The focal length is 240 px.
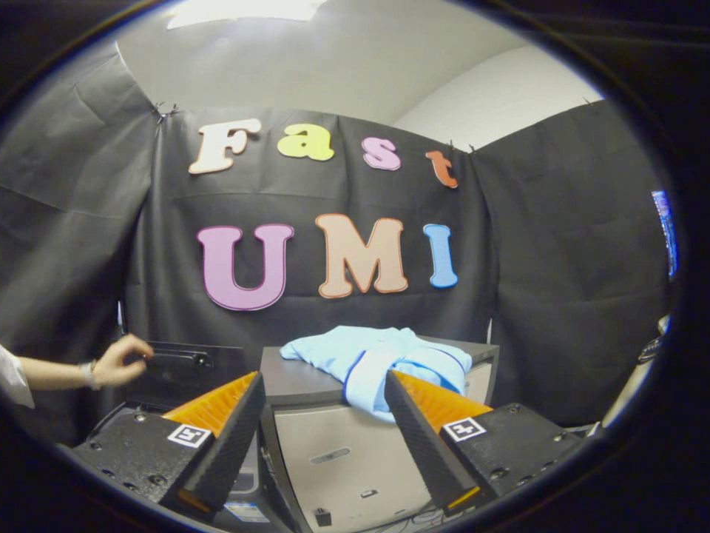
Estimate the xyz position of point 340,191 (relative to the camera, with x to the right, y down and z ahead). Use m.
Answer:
(-0.048, -0.320, 0.862)

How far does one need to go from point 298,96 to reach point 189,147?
1.42 m

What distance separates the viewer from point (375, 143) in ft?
3.33

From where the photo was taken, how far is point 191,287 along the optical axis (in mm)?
621

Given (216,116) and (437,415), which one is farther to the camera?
(216,116)

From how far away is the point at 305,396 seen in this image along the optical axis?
21.6 centimetres

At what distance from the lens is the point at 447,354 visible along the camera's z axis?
29.0cm

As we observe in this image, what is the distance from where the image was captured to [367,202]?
898 mm

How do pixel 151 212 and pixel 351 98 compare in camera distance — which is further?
pixel 351 98

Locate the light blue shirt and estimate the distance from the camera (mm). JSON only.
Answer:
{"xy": [376, 358], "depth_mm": 273}

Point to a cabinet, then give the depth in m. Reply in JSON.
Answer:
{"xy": [300, 381], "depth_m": 0.253}

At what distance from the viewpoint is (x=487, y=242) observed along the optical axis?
3.690 ft

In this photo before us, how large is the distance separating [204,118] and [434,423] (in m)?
1.27

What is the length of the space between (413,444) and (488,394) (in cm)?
36.7

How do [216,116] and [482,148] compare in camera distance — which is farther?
[482,148]

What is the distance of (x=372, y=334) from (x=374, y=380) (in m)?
0.16

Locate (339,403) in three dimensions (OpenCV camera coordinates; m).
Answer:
(-0.012, 0.178, 0.233)

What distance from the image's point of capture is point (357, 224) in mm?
859

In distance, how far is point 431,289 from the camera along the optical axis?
930 mm
